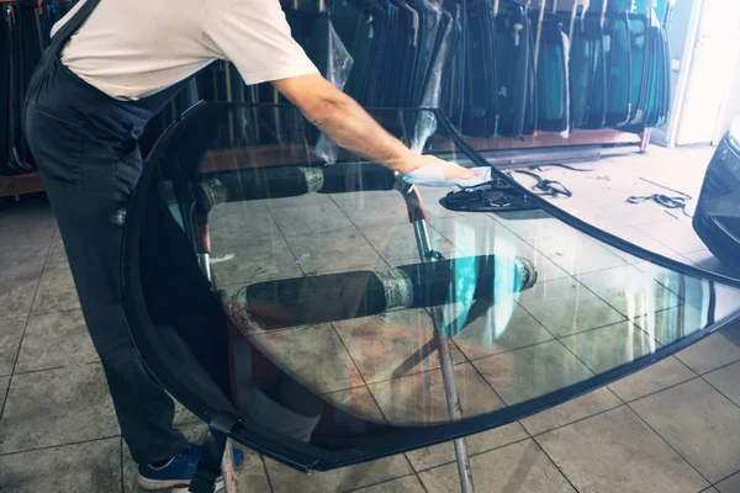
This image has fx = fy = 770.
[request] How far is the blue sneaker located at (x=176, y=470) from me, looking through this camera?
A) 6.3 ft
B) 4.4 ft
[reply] A
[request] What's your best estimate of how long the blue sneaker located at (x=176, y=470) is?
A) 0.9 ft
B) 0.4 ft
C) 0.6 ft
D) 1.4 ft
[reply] A
